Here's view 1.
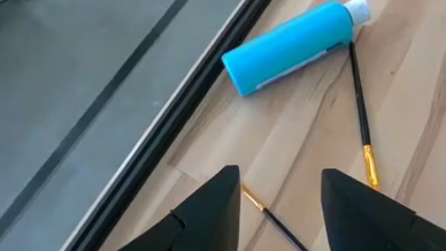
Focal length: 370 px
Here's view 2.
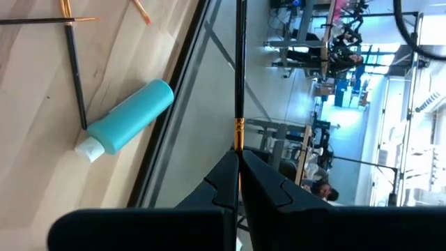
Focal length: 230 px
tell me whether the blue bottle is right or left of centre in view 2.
Left
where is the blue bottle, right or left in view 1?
Right
